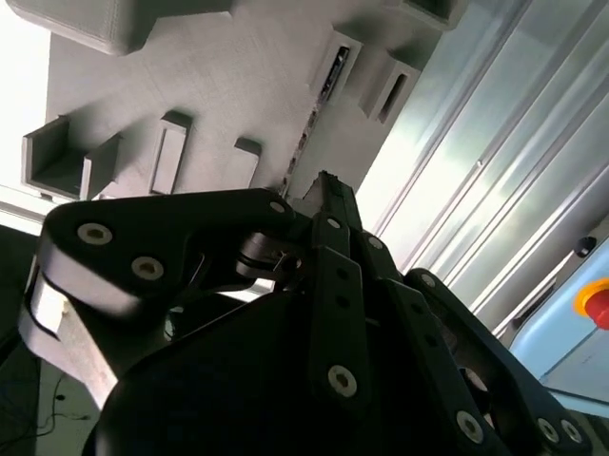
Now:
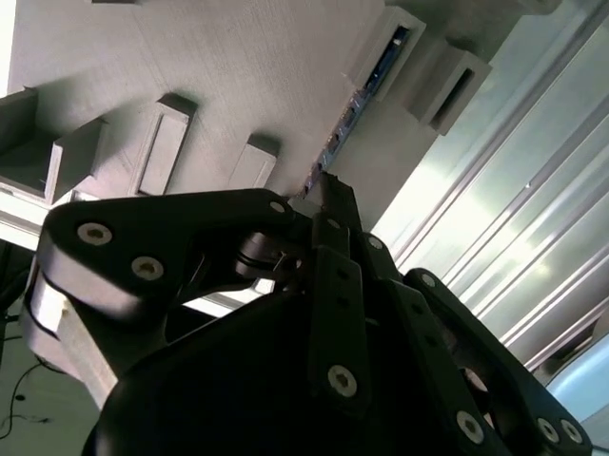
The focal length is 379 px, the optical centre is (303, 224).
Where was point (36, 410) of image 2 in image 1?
[76, 409]
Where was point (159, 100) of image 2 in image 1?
[162, 117]
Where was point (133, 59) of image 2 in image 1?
[140, 86]
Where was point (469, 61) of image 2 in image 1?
[401, 68]
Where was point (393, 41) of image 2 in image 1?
[338, 58]
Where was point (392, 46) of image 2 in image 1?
[338, 61]
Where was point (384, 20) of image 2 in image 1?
[330, 42]
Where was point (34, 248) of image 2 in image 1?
hidden
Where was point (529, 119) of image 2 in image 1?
[469, 108]
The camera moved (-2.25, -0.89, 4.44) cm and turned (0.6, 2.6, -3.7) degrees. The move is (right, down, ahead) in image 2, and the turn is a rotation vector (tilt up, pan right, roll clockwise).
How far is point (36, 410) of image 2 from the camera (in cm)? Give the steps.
Same point in image 1: (76, 409)
Lens distortion: small
Without the rotation = (76, 409) rotated by (-0.6, -2.6, 3.7) degrees = (39, 403)
Shift in y = 403 - 410 = -7 px, too small to triangulate
Estimated depth ~ 147.9 cm
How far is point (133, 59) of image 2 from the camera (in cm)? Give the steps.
Same point in image 1: (140, 86)
Lens distortion: small
Without the rotation = (140, 86) rotated by (-0.6, -2.6, 3.7) degrees = (129, 77)
Shift in y = 77 - 59 = 18 px
Pixels from centre = 77 - 224 = -147 px
Depth = (focal length * move down - pixels from centre * move ahead) / shift = (379 * (-0.89) - (-147) * 4.44) / 18 = (-337.31 - (-652.68)) / 18 = 315.37 / 18 = 17.5 cm
